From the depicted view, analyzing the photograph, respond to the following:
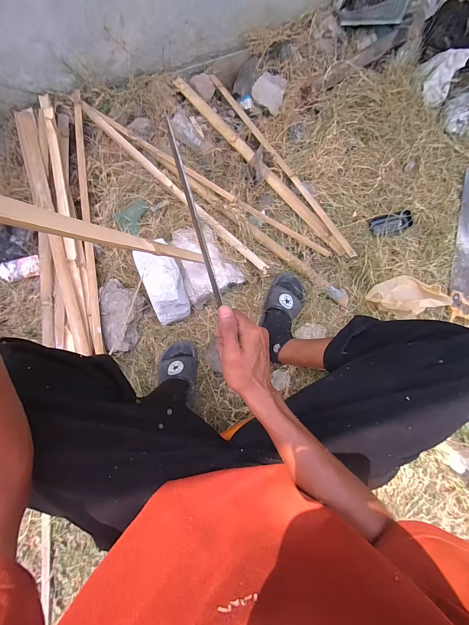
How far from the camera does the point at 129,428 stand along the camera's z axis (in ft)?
1.198

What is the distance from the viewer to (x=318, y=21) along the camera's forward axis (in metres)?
0.813

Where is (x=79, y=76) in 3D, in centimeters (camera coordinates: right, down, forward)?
(-42.7, -65.3, 75.2)

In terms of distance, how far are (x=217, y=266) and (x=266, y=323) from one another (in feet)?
0.654

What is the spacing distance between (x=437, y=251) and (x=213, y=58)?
900 mm

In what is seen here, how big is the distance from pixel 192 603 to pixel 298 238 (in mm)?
745

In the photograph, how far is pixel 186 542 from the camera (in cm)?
27.2

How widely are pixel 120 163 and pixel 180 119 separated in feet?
0.715

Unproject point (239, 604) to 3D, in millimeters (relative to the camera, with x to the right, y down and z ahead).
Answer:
(3, 215, 201)

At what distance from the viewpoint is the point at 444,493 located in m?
0.685

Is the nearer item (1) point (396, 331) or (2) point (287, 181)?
(1) point (396, 331)

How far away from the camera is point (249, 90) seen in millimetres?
852

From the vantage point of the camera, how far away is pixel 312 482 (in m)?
0.312

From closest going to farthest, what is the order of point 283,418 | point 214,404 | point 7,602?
1. point 7,602
2. point 283,418
3. point 214,404

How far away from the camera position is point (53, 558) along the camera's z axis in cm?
67.6

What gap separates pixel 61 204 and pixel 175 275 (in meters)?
0.375

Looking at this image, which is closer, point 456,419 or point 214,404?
point 456,419

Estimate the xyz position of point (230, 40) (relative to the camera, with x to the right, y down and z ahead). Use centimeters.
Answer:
(-1.2, -82.4, 82.4)

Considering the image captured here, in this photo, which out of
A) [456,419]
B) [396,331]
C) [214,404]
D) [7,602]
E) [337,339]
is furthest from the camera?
[214,404]

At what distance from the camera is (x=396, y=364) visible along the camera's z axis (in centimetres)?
43.1

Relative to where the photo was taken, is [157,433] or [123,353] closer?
[157,433]

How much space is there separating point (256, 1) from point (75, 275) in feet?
2.984

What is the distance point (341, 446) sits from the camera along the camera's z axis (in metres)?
0.414
